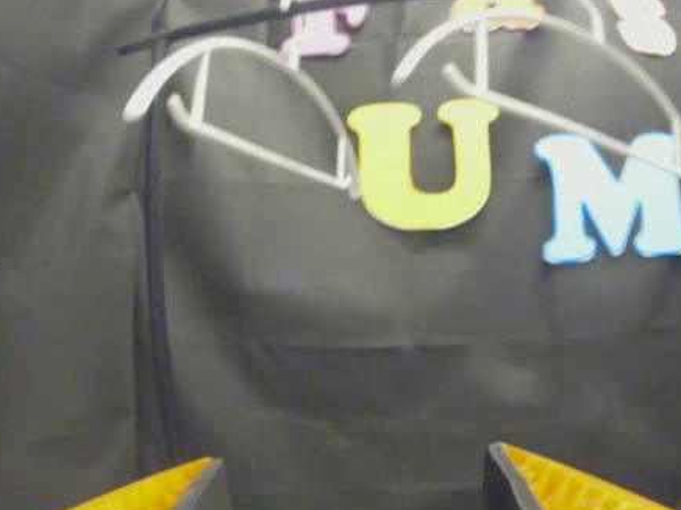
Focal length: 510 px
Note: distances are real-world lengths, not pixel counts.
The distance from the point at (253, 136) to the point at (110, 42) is 18.0 in.
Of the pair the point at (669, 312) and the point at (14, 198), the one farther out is the point at (669, 312).
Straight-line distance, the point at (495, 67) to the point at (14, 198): 44.0 in.
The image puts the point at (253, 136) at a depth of 44.4 in.
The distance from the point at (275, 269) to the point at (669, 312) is 34.9 in.
